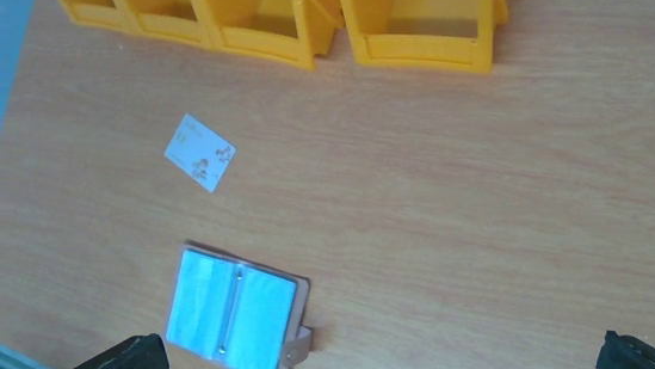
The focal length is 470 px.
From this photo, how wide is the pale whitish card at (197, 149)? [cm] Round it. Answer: 5
